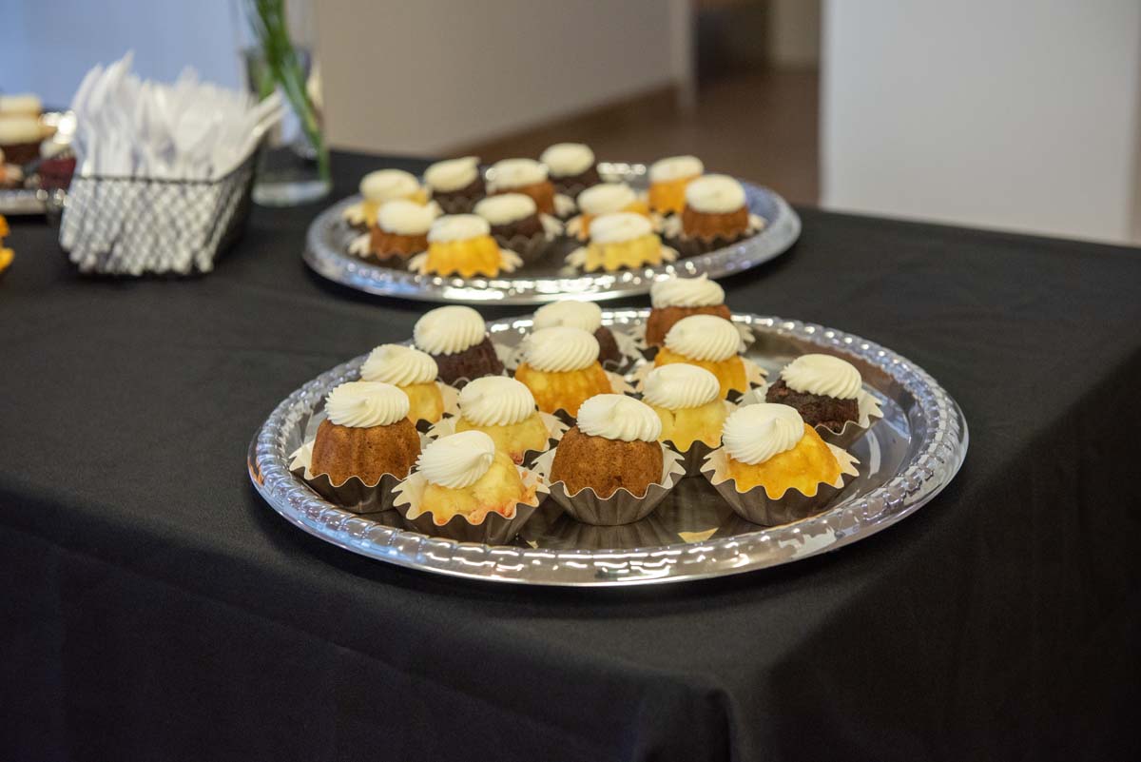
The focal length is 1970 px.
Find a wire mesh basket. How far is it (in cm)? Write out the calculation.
Position in the image: (153, 222)
Opposite edges: (59, 235), (249, 207)
Size in pixels = √((249 - 59)² + (235 - 207)²) = 192 px
True size ≈ 15.5 cm
Distance from the camera = focal length × true size / size in pixels = 1970 × 15.5 / 192 = 159.0 cm
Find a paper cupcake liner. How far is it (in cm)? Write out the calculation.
Position in the image: (776, 505)
Opposite edges: (713, 487), (839, 492)
Size in pixels = √((839 - 713)² + (492 - 487)²) = 126 px
True size ≈ 6.9 cm
Distance from the camera = focal length × true size / size in pixels = 1970 × 6.9 / 126 = 107.9 cm
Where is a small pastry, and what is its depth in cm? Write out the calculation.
Position in the image: (776, 452)
Opposite edges: (724, 429), (839, 477)
Size in pixels = √((839 - 724)² + (477 - 429)²) = 125 px
True size ≈ 6.9 cm
Distance from the camera = focal length × true size / size in pixels = 1970 × 6.9 / 125 = 108.7 cm
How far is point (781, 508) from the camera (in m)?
1.081
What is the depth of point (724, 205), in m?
1.579
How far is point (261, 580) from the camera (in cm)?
105.6
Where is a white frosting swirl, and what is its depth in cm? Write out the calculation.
Position in the image: (366, 404)
Opposite edges: (325, 405), (407, 404)
Size in pixels = √((407 - 325)² + (405 - 404)²) = 82 px
True size ≈ 4.7 cm
Distance from the camera = focal length × true size / size in pixels = 1970 × 4.7 / 82 = 112.9 cm
